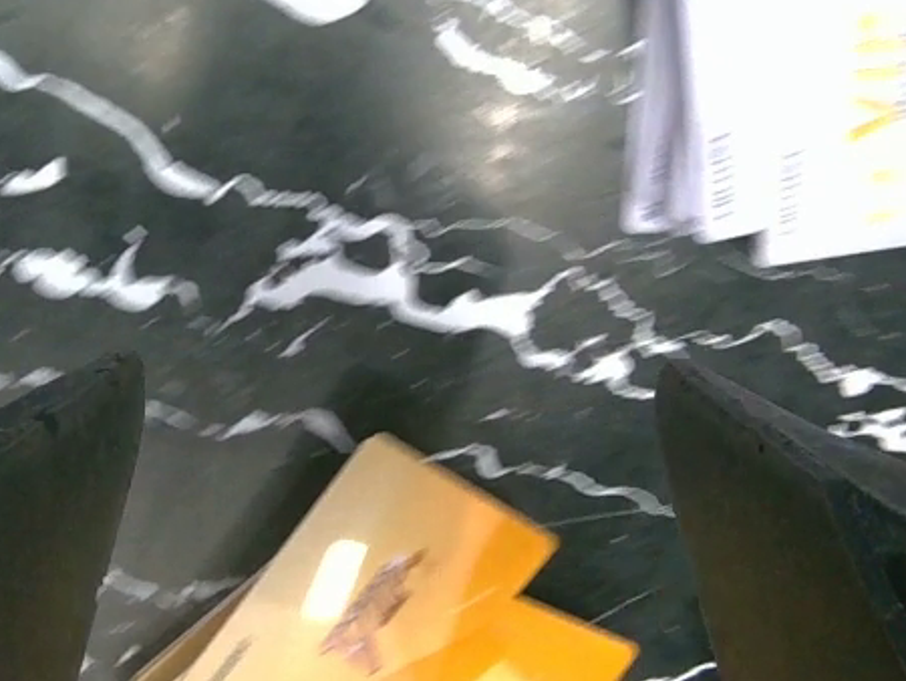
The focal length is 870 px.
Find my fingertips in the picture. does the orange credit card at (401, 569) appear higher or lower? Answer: Lower.
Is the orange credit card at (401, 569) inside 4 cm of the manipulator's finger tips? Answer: No.
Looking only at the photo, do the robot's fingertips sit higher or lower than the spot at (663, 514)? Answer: Higher.
